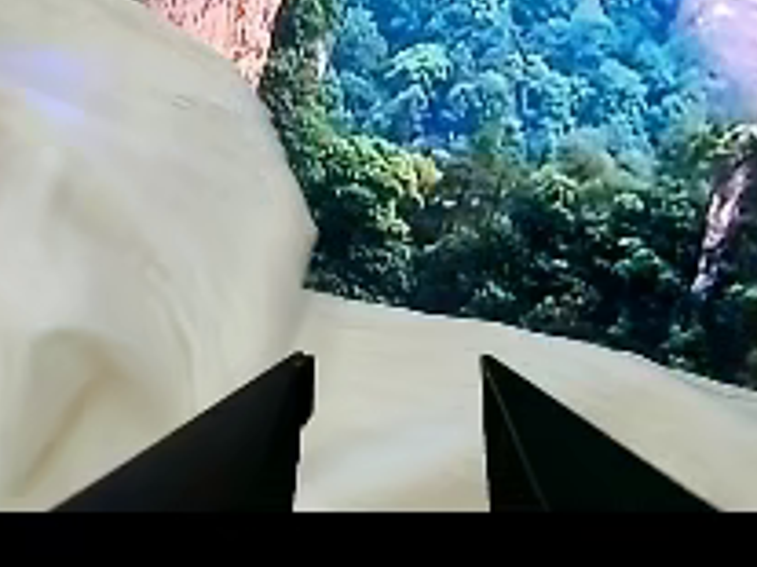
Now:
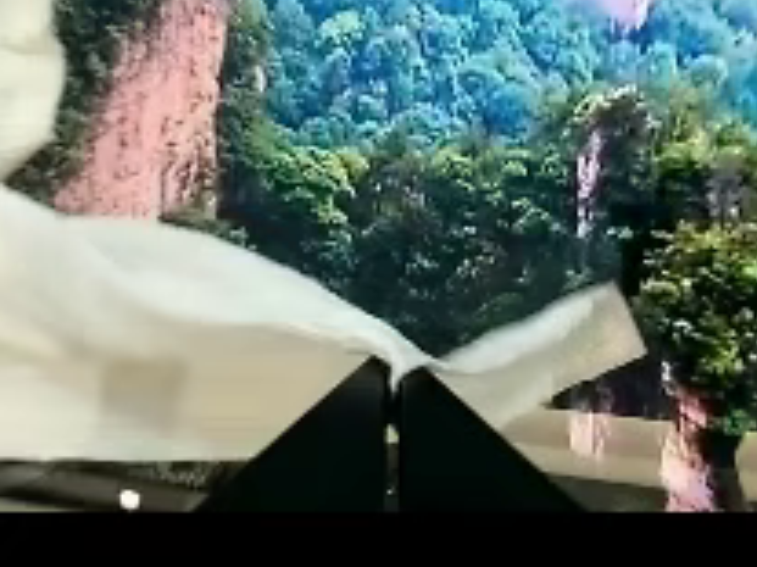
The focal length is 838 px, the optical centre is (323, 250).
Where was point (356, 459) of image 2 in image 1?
on the gripper
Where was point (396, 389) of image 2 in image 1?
on the gripper
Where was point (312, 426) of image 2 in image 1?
on the gripper
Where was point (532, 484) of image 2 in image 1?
on the gripper
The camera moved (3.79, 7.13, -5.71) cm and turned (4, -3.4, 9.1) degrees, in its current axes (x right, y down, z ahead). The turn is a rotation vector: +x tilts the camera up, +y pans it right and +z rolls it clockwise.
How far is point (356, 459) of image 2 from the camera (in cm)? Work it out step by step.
Match in image 1: it moves with the camera, so can't triangulate
Estimated depth ≈ 11.8 cm
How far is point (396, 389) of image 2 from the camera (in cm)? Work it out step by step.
Match in image 1: it moves with the camera, so can't triangulate
Estimated depth ≈ 14.7 cm
